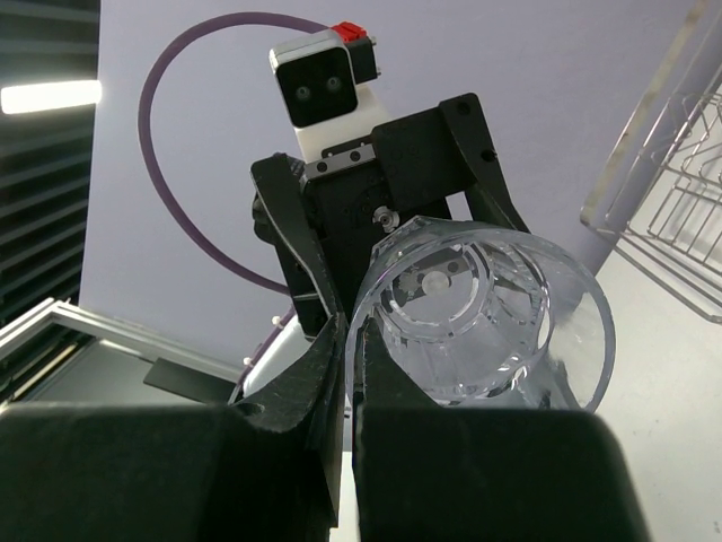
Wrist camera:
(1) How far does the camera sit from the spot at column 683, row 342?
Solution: 19.2 inches from the camera.
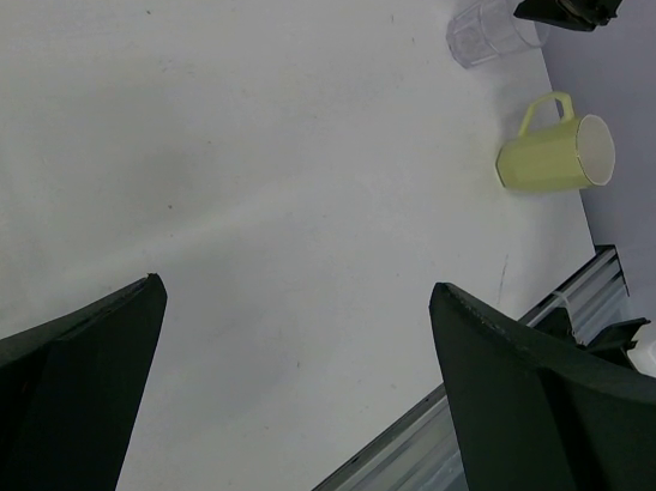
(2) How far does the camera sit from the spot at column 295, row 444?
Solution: 16.6 inches from the camera.
